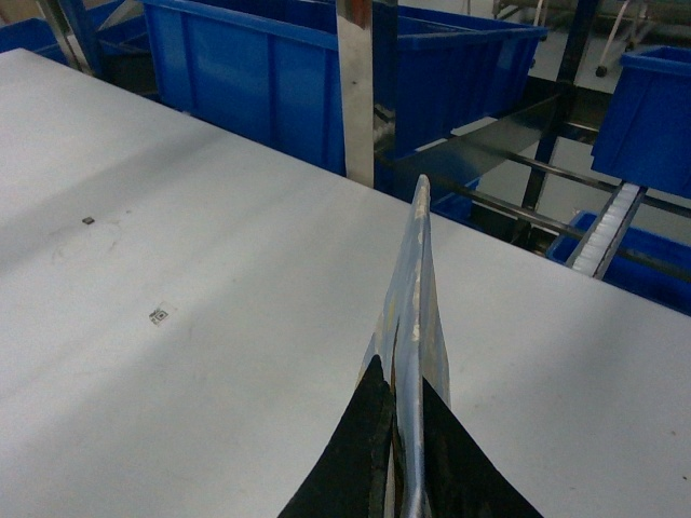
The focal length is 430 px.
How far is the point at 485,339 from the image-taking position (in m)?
0.313

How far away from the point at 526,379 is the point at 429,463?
0.801 ft

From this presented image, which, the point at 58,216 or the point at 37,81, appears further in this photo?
the point at 37,81

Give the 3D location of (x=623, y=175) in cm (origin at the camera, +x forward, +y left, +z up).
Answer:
(68.2, -42.9, 14.7)

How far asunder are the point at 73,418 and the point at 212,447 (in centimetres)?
9.7

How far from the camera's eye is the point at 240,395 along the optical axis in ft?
0.940

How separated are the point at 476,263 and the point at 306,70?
325mm

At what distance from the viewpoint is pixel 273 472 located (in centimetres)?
25.0

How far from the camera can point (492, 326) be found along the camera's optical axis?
32.1cm

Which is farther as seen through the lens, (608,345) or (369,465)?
(608,345)

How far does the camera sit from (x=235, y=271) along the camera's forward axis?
1.222ft

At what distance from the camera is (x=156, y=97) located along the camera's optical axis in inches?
34.65

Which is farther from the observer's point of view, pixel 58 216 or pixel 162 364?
pixel 58 216

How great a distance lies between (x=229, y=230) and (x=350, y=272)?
0.430 feet

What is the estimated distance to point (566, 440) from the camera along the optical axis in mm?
256

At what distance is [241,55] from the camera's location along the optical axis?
582mm

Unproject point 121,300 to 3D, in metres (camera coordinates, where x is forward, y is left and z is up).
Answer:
(0.352, 0.189, -0.027)
